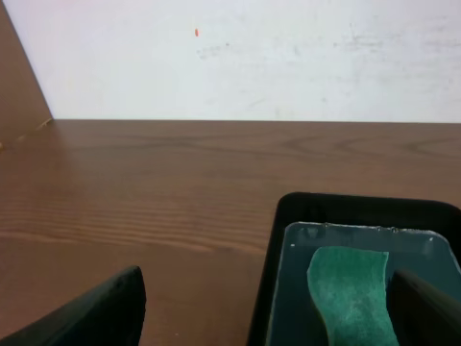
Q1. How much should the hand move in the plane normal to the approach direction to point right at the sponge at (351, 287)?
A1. 2.7 inches right and 4.7 inches down

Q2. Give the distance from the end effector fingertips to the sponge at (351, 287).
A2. approx. 7.0 inches

